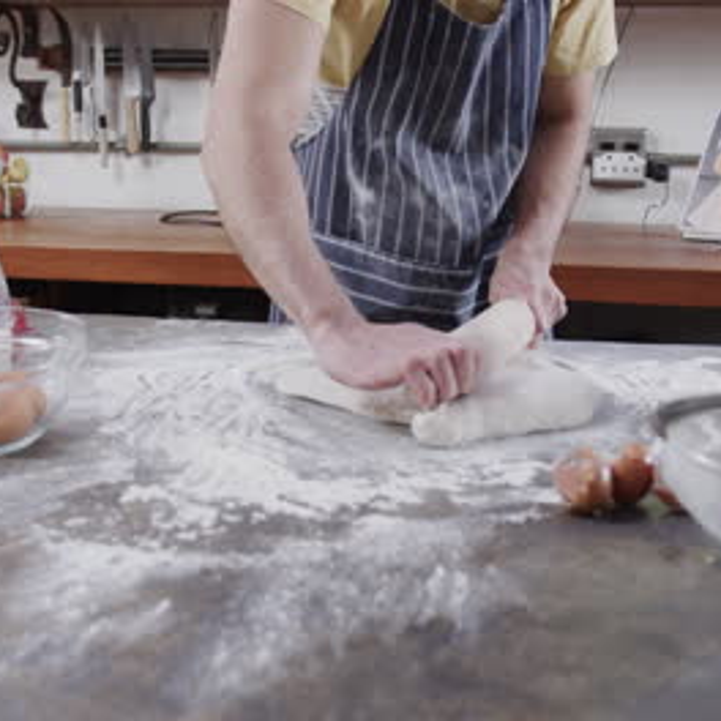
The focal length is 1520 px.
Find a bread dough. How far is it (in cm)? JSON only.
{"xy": [487, 405], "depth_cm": 138.2}
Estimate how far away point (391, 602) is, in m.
1.050
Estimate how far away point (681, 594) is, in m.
1.068
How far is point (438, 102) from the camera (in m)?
1.731
